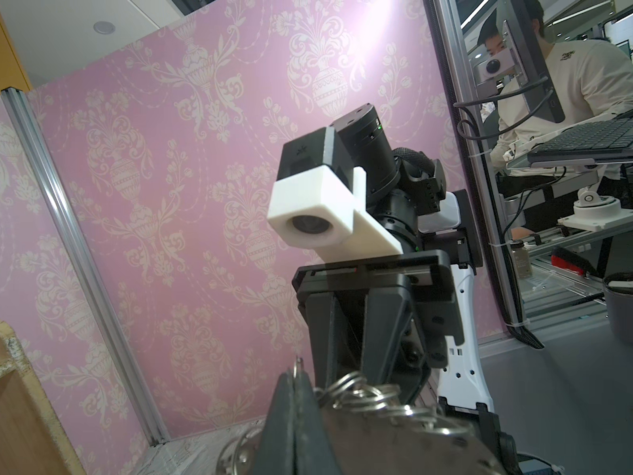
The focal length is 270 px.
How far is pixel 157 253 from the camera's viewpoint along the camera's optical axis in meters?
0.685

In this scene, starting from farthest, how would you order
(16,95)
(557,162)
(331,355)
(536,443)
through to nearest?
1. (16,95)
2. (557,162)
3. (536,443)
4. (331,355)

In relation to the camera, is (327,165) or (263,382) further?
(263,382)

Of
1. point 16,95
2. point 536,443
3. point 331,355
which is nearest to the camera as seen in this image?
point 331,355

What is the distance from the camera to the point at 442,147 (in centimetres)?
63.7

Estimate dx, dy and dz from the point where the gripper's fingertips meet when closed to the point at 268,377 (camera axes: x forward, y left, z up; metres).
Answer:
(0.651, 0.128, -0.318)

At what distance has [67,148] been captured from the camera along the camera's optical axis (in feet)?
2.077

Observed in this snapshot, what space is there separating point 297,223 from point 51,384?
777mm

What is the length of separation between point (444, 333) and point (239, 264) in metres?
0.591

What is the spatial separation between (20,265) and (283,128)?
0.659 metres

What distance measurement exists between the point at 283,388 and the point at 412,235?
164 mm

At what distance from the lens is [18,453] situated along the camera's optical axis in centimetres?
31.5

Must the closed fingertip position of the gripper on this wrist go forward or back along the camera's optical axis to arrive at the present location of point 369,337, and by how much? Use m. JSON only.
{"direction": "forward", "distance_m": 0.047}

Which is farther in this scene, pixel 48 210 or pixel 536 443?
pixel 48 210

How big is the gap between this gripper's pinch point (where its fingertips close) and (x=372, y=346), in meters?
0.057

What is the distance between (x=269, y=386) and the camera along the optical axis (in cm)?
74.9

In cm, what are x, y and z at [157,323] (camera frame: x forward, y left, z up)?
(71.9, 45.0, -22.6)

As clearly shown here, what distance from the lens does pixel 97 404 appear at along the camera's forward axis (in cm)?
63.1

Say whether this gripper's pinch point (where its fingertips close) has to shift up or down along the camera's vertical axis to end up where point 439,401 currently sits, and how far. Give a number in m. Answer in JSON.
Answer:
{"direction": "down", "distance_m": 0.169}

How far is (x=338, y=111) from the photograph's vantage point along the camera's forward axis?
24.51 inches

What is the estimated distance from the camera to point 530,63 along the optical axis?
431mm

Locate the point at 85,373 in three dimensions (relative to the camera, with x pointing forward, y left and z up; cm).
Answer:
(61.9, 57.6, -31.6)

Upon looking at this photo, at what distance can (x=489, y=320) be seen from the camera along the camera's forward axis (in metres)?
0.705

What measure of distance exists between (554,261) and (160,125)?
1.134 m

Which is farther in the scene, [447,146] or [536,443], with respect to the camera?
[447,146]

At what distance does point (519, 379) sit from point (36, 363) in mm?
1013

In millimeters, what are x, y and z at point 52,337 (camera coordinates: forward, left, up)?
(566, 610, -215)
